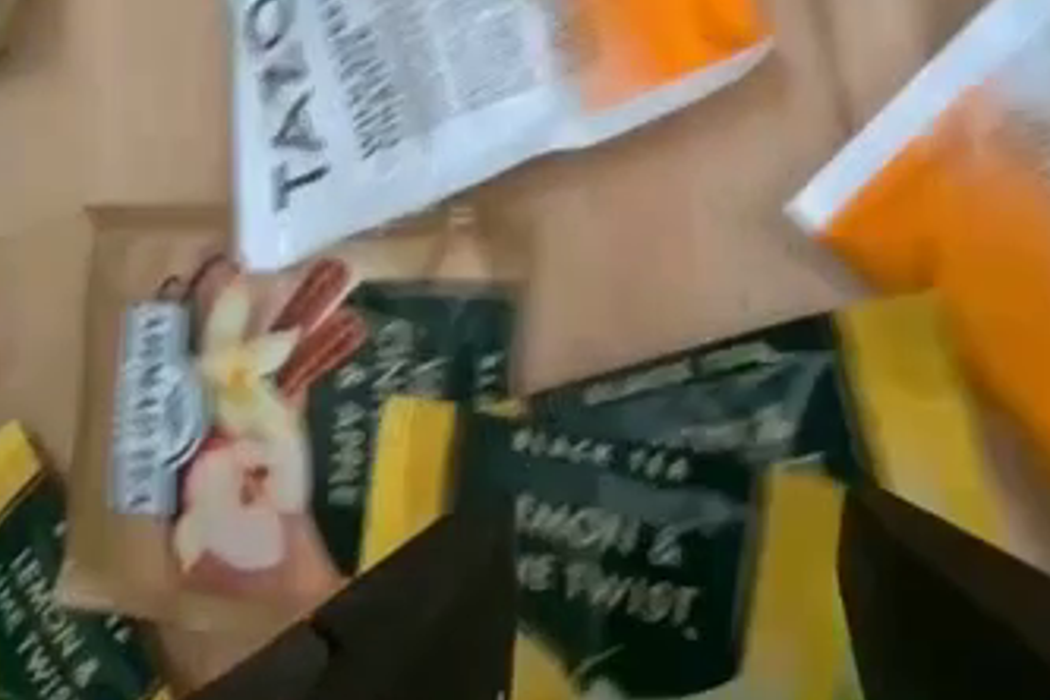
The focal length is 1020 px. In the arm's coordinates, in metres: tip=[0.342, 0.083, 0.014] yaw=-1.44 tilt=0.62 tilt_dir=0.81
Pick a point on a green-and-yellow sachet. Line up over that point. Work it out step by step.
Green-and-yellow sachet: pixel (657, 635)
Where the gripper would land: (740, 520)
Gap right in the image: about -0.011 m
Gap up in the image: about -0.015 m
Image right, in the arm's axes = (cos(yaw), sin(yaw)) = (cos(-1.44), sin(-1.44)) = (0.130, -0.991)
Image up, in the arm's axes = (-sin(yaw), cos(yaw)) = (0.991, 0.130)
Move = gap right * image right + gap up * image up = -0.011 * (0.130, -0.991) + (-0.015) * (0.991, 0.130) = (-0.016, 0.009) m
Goal = tip + move = (0.342, 0.083) + (-0.016, 0.009) = (0.326, 0.092) m
Distance to move = sqrt((-0.016)^2 + 0.009^2) = 0.018 m
Lined up already (within 0.02 m)? 0.018 < 0.02, so yes
